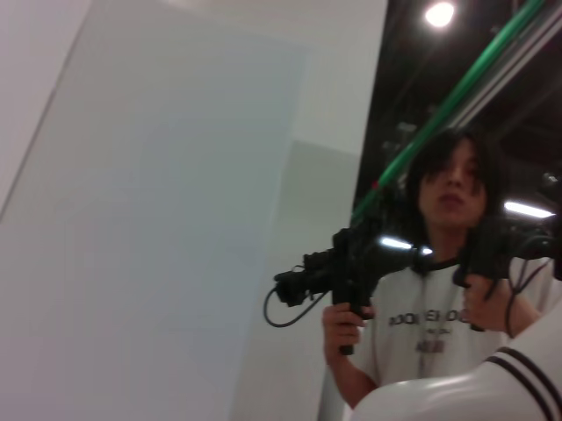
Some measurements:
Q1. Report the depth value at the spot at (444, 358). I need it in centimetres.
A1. roughly 100.9 cm

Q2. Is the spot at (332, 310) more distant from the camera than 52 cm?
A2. yes

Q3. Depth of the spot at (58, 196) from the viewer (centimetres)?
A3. roughly 73.9 cm

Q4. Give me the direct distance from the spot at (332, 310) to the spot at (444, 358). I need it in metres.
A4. roughly 0.249 m

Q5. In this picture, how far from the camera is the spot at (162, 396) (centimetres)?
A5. roughly 70.9 cm

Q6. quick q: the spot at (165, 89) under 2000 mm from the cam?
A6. yes

